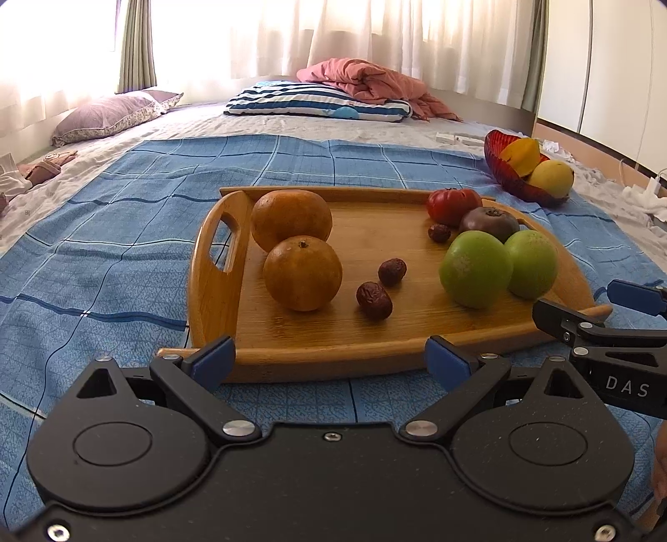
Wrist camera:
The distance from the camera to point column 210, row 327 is 18 centimetres.
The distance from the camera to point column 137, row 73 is 115 centimetres.
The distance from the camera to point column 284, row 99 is 103 centimetres.
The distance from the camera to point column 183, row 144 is 57 centimetres.
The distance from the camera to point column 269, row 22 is 125 centimetres.
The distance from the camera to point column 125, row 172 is 45 centimetres.
